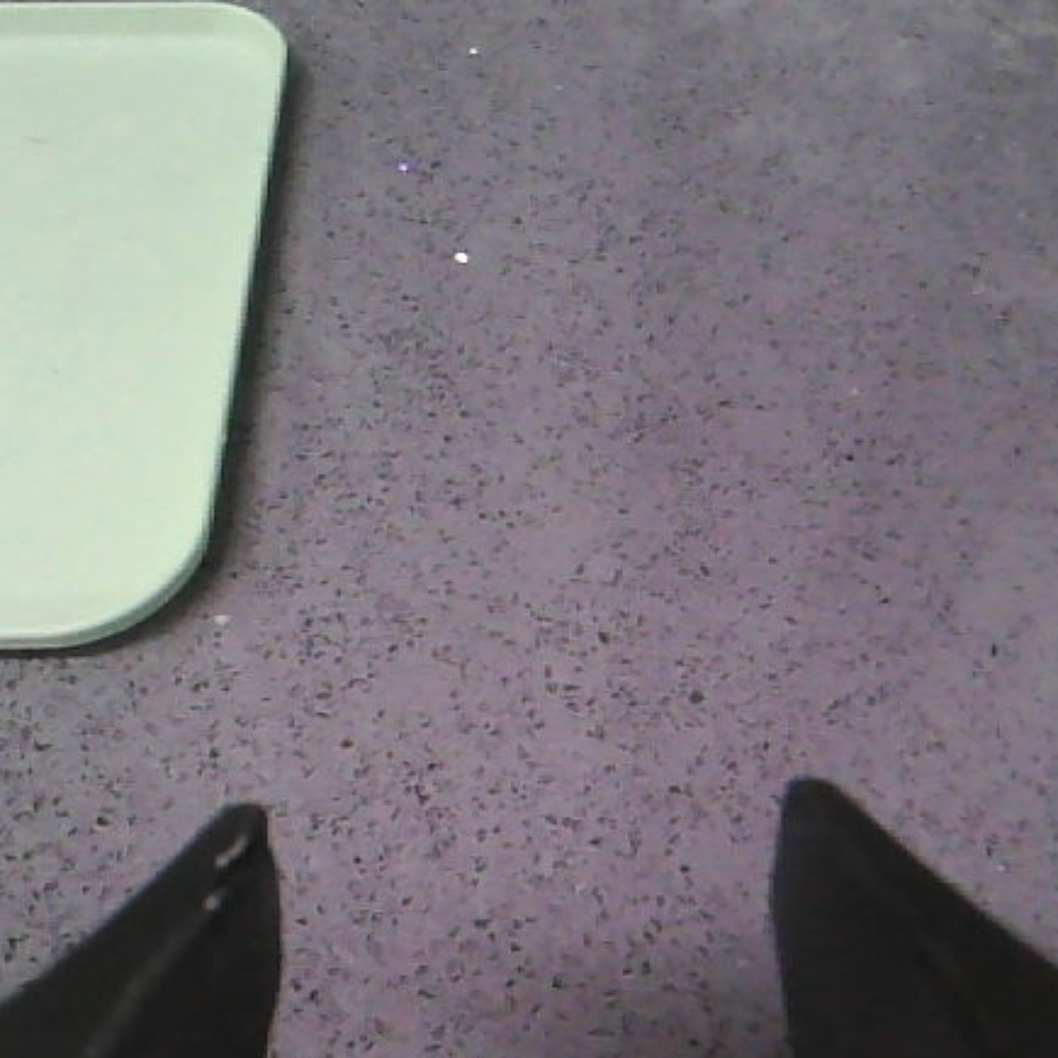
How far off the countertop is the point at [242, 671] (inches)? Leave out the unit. 0.0
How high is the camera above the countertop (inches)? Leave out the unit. 9.9
